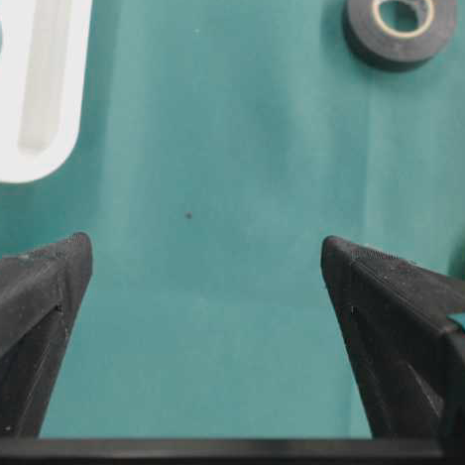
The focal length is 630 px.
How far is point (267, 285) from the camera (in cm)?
37.0
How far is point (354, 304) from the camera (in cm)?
14.0
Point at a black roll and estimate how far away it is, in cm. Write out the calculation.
Pixel: (390, 49)
Opposite edges: (344, 30), (454, 30)
Size in pixels = 454 − 344 = 110 px
Real size ≈ 6.5 cm
Distance from the camera = focal length × real size / size in pixels = 630 × 6.5 / 110 = 37.2 cm
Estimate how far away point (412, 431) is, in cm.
12.2
